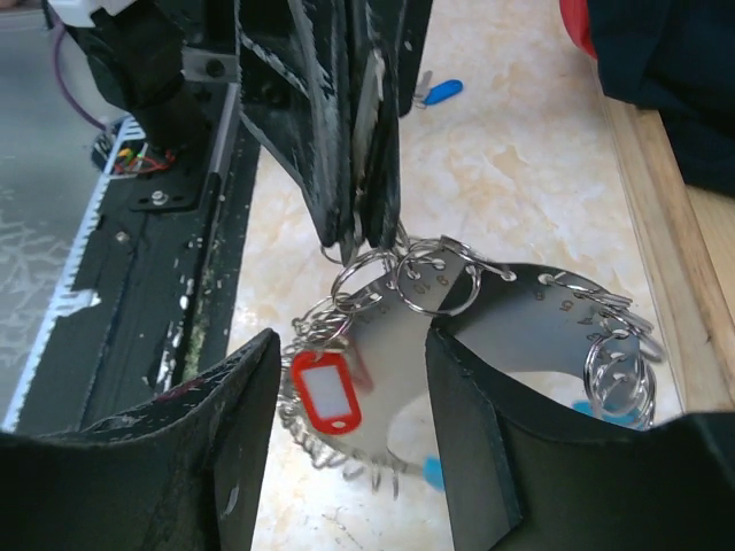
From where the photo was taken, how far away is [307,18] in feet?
0.31

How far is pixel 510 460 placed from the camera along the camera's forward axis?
66 millimetres

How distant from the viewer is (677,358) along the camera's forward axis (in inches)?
11.70

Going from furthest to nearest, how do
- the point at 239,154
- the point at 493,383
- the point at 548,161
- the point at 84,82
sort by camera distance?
1. the point at 84,82
2. the point at 239,154
3. the point at 548,161
4. the point at 493,383

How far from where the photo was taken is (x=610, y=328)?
16.3cm

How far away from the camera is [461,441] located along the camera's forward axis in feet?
0.31

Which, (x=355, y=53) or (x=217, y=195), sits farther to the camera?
(x=217, y=195)

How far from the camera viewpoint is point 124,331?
0.37 meters

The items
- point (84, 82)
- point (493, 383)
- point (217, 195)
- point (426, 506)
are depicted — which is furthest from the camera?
point (84, 82)

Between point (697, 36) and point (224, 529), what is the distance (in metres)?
0.44

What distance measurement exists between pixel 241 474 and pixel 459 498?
47 mm

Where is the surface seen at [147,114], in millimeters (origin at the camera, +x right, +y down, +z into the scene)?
(-207, -156, 420)

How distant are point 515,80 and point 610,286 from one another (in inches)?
9.80

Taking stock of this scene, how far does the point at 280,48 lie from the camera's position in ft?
0.41

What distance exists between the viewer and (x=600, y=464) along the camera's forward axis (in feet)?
0.14

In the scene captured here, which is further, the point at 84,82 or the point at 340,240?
the point at 84,82

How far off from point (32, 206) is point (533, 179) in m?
0.49

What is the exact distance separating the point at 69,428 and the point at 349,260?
334 millimetres

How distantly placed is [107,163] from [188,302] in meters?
0.21

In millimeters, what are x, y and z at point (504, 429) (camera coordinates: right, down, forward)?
(21, 23, 67)

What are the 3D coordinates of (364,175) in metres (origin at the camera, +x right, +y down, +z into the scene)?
(-0.001, -0.021, 0.092)

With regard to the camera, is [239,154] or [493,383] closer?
[493,383]

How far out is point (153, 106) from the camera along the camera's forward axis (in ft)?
1.36
